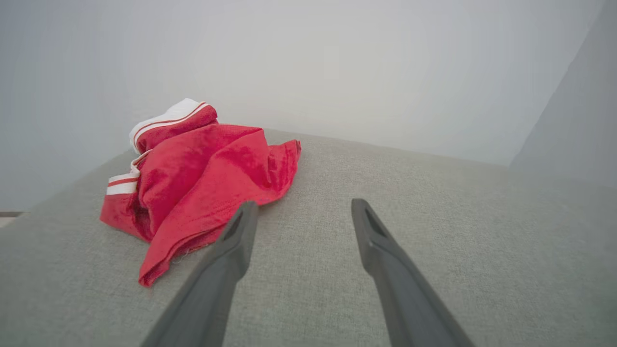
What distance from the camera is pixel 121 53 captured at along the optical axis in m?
0.62

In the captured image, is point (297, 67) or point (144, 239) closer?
point (144, 239)

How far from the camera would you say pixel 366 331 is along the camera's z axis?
7.44 inches

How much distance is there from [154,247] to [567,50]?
929 mm

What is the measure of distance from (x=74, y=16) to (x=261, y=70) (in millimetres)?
499

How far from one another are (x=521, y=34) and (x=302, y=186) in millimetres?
665

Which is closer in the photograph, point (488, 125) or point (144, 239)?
point (144, 239)

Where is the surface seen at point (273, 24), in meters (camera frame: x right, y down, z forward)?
(-0.081, -0.342, 0.574)

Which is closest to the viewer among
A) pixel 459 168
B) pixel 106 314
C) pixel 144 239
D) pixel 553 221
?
pixel 106 314

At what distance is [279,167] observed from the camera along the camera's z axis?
321 millimetres

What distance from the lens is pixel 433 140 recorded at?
69.2 cm

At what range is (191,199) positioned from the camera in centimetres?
22.7

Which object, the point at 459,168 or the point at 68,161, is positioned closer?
the point at 459,168

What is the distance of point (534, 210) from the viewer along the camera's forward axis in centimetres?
32.8

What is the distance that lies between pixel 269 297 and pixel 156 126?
0.26 metres

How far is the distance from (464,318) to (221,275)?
0.23m

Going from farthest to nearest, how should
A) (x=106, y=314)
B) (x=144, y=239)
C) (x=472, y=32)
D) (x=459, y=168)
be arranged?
(x=472, y=32)
(x=459, y=168)
(x=144, y=239)
(x=106, y=314)

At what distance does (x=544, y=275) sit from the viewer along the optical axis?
0.24 metres

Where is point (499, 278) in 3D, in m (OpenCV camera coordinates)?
(0.194, 0.115, 0.230)

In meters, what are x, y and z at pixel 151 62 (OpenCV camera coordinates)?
(-0.418, -0.277, 0.628)

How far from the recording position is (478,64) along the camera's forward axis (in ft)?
1.92

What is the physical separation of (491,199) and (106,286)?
1.543 ft

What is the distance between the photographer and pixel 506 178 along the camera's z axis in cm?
40.6
